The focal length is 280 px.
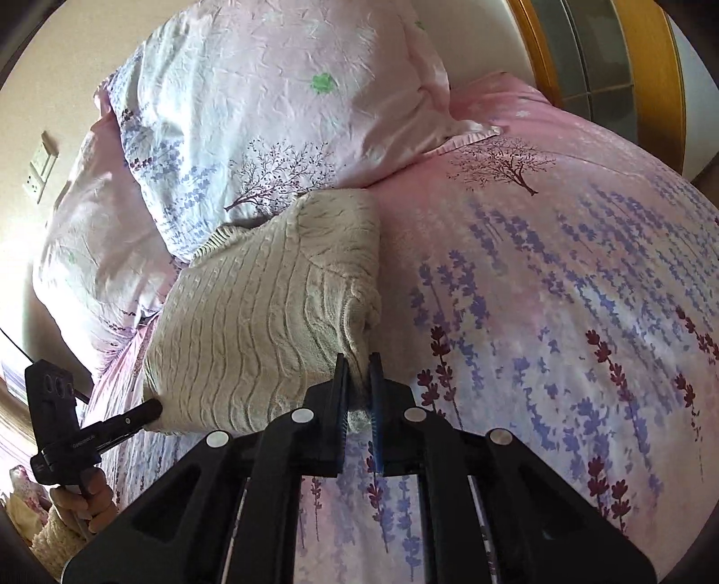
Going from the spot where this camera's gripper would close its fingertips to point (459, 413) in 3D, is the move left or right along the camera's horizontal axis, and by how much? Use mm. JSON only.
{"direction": "right", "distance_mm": 47}

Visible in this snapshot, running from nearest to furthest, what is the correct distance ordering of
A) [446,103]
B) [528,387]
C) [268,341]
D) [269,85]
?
1. [528,387]
2. [268,341]
3. [269,85]
4. [446,103]

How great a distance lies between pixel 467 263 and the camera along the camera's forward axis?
17.3 centimetres

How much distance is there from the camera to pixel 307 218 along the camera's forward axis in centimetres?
22.7

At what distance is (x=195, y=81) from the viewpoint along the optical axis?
0.204 meters

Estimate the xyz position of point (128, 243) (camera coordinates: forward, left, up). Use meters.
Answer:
(0.322, 0.364, 0.077)

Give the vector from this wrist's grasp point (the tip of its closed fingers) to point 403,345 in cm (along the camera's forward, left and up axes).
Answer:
(3.0, -2.5, 0.5)

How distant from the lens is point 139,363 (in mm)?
345

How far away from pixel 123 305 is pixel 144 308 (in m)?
0.045

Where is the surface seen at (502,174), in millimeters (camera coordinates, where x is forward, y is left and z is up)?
(211, -130, 107)

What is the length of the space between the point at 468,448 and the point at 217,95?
0.350 metres

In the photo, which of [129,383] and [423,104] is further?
[129,383]

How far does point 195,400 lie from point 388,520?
0.143 m

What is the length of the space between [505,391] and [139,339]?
0.557 metres

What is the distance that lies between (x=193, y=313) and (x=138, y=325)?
34.3 cm

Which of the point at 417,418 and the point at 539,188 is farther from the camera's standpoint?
the point at 539,188

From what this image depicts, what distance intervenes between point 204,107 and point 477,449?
0.359m

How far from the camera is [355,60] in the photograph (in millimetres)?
204

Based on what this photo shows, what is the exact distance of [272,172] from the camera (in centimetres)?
26.8

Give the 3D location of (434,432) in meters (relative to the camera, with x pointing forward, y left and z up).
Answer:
(0.068, -0.021, -0.039)

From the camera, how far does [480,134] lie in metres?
0.262

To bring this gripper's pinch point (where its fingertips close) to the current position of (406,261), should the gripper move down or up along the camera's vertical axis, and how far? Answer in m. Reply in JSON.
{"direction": "up", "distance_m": 0.059}

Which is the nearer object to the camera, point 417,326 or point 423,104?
point 417,326

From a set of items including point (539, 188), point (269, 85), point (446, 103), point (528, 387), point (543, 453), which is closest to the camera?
point (543, 453)

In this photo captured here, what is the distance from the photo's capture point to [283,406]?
132mm

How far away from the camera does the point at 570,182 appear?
16.8cm

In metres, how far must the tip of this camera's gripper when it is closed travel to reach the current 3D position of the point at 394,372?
0.030
